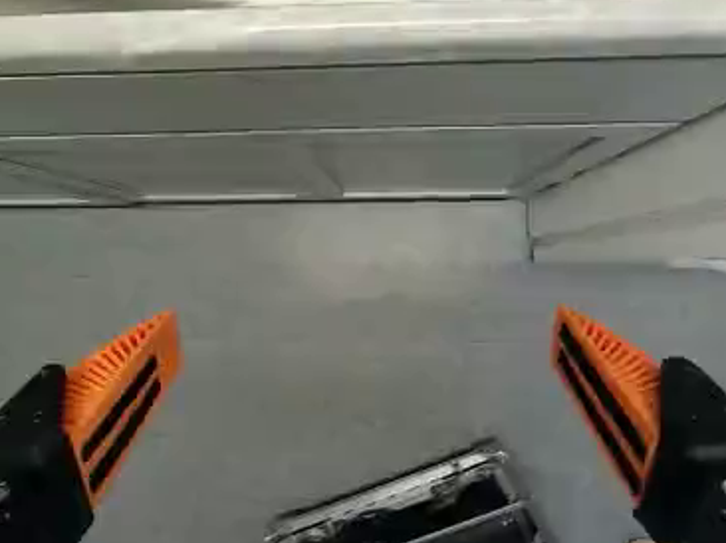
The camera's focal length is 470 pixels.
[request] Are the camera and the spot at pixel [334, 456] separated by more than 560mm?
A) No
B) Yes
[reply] B) Yes
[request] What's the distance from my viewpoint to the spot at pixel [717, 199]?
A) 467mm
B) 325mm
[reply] A) 467mm
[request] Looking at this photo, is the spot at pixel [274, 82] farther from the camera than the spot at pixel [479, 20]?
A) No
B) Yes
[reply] B) Yes
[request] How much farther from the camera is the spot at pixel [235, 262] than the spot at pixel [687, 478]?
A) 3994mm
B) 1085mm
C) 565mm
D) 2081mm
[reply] B) 1085mm
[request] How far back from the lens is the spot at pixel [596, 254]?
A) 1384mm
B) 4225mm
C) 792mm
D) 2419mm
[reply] C) 792mm
